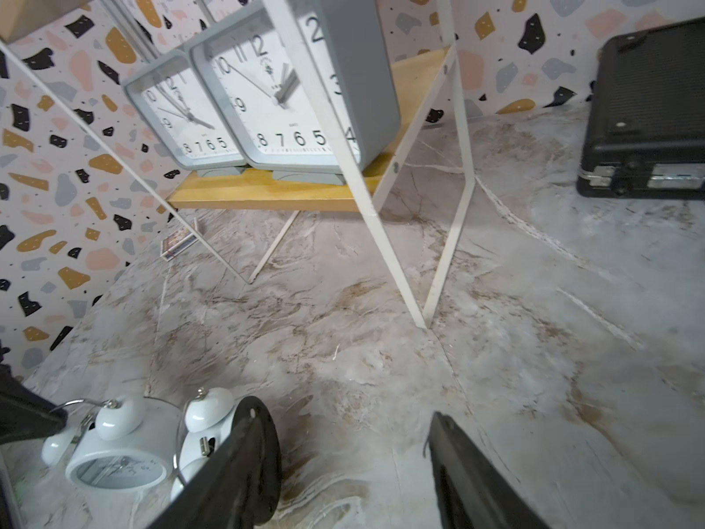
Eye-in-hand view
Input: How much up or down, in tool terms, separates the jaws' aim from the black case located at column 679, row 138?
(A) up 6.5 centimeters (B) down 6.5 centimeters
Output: A
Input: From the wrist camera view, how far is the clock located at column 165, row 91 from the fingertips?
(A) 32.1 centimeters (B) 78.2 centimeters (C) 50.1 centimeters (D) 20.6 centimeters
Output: A
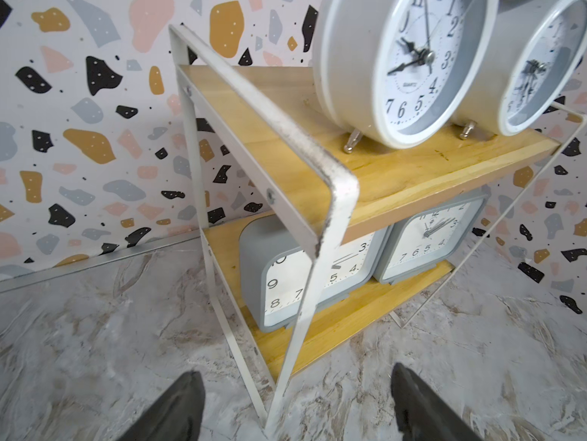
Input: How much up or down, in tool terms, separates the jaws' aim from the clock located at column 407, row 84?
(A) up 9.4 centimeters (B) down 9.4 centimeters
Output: A
